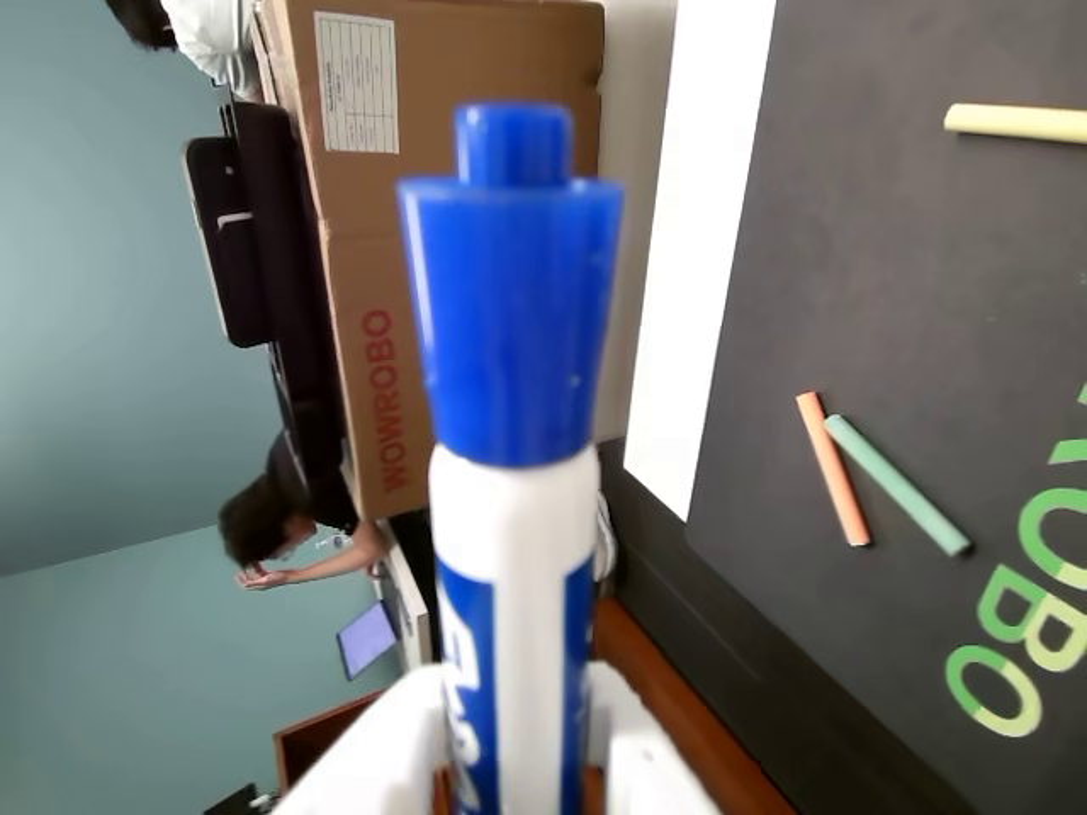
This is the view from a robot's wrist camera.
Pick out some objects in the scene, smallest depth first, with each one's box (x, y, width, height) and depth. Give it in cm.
yellow chalk stick: [944, 104, 143, 40], 20.5 cm
green chalk stick: [824, 414, 148, 141], 26.9 cm
orange chalk stick: [797, 392, 73, 155], 29.5 cm
brown cardboard box: [255, 0, 350, 518], 37.9 cm
laptop: [336, 603, 61, 78], 190.3 cm

